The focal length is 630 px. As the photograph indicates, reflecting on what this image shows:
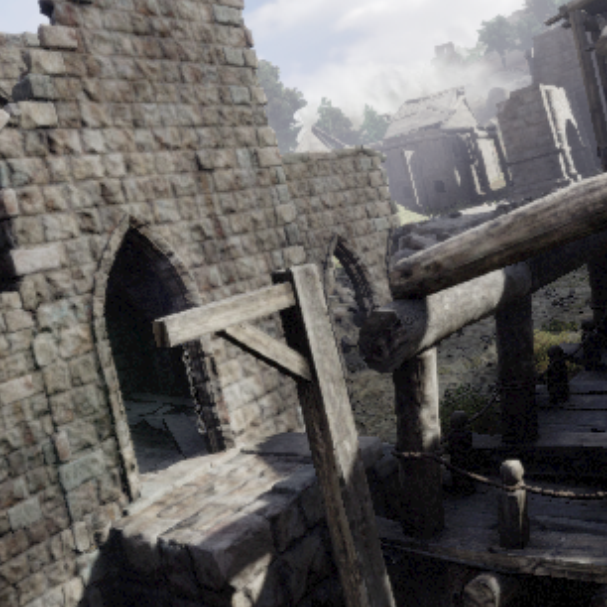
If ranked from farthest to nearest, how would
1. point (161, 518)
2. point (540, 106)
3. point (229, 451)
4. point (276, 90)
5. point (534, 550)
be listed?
point (276, 90)
point (540, 106)
point (229, 451)
point (161, 518)
point (534, 550)

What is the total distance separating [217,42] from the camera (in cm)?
1174

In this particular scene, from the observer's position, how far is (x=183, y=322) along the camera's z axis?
4457mm

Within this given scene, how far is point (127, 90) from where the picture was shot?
997 centimetres

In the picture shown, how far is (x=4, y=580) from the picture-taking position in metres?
7.93

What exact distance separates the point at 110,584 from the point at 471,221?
20.0 metres

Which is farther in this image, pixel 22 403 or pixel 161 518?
pixel 161 518

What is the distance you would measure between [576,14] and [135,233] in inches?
810

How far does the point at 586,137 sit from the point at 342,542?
40.4m

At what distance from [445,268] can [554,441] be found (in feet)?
11.1

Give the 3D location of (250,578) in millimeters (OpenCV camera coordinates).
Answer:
(-655, 3112, 7815)

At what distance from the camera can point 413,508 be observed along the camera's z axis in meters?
6.69

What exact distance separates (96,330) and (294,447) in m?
3.64

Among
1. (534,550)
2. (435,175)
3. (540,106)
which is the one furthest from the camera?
(435,175)

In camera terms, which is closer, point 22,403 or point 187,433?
point 22,403

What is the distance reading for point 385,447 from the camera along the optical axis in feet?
34.5

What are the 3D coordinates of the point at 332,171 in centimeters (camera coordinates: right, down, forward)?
(69, -342, 1607)

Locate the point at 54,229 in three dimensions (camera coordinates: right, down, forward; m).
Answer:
(-3.59, -1.07, 8.74)

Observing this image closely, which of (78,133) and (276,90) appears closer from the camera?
(78,133)

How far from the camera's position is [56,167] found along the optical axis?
8.84 m

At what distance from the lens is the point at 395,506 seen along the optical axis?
1025 centimetres

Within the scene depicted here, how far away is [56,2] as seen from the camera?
9.06 meters

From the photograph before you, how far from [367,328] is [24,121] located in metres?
5.78
